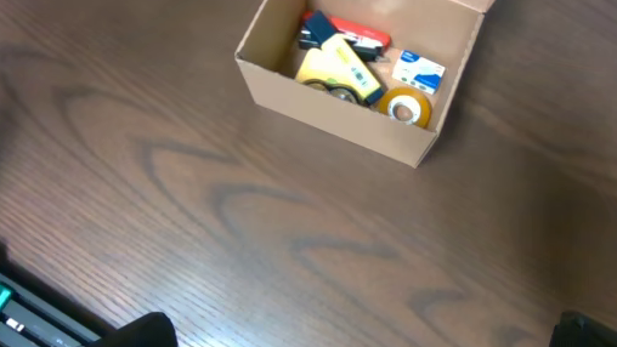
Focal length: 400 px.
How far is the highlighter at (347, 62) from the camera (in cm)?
42.2
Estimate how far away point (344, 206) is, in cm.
41.8
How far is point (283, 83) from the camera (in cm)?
35.0
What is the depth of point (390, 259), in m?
0.409
